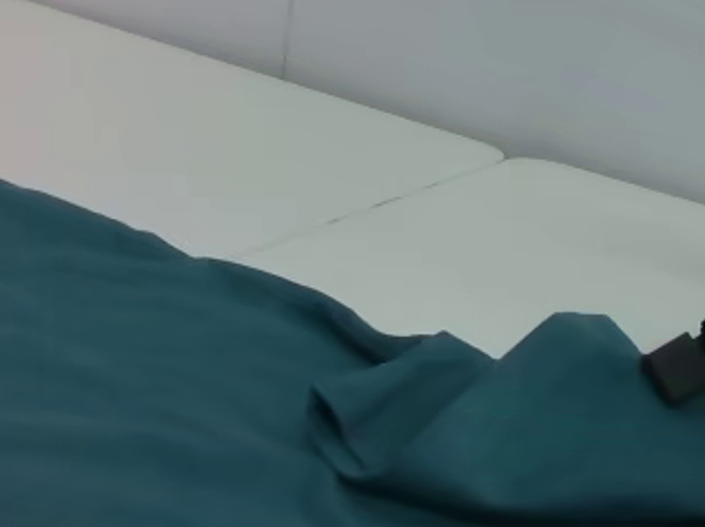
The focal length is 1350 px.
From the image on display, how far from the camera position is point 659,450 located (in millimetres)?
454

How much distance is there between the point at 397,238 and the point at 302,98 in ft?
0.889

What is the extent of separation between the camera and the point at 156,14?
1010 mm

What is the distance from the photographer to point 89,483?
41.4cm

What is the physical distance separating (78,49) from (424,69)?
243 millimetres

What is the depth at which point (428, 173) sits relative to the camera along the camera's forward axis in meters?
0.794

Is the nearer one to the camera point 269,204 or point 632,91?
point 269,204

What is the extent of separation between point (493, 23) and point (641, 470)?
19.08 inches

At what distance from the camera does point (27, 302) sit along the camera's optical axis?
1.751 ft

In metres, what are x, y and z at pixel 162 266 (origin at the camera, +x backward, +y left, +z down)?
(-0.582, 0.081, 0.001)

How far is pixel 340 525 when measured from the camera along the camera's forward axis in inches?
16.18

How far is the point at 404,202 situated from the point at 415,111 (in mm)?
194

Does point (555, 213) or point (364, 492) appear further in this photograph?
point (555, 213)

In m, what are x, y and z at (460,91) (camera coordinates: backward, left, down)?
(-0.897, -0.072, -0.115)

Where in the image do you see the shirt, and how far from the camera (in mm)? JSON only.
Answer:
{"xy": [60, 479], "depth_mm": 415}

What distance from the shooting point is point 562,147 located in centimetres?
86.7

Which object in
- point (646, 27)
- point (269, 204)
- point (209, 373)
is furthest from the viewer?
point (646, 27)

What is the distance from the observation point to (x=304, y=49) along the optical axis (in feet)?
3.125
